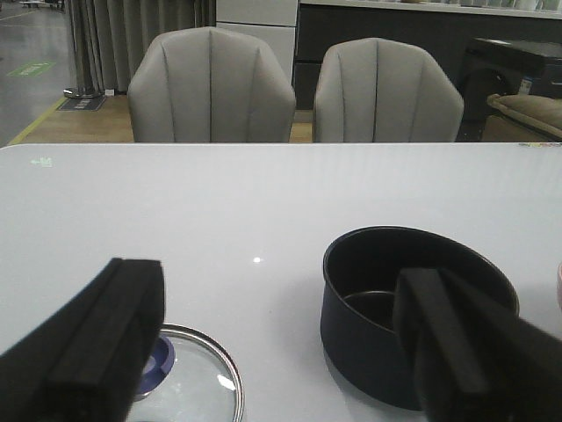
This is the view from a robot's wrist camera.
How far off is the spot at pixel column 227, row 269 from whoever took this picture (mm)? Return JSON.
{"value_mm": 517}
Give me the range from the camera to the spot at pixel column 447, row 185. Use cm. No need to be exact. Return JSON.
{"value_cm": 78}
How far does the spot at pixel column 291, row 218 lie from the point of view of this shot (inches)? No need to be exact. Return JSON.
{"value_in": 25}
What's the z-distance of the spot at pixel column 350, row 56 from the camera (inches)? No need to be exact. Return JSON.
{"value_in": 52}
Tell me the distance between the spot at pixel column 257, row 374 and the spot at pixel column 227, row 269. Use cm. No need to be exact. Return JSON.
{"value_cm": 15}
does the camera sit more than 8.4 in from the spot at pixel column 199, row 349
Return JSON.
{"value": true}
